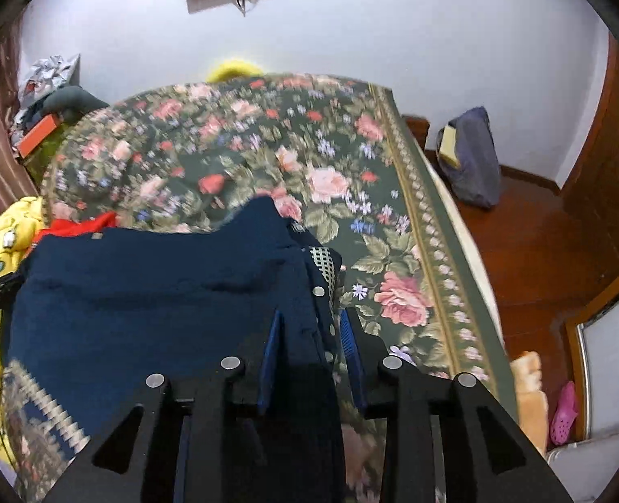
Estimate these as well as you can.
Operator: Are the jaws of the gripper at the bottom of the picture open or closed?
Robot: The jaws of the gripper are open.
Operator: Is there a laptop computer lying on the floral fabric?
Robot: No, there is no laptop computer on the floral fabric.
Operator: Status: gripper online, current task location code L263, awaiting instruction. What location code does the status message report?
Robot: Location code L263.
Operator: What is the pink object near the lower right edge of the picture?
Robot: It appears to be a pink clog-style shoe.
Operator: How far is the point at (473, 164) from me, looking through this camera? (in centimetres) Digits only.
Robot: 90.7
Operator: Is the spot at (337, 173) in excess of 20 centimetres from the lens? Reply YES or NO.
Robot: YES
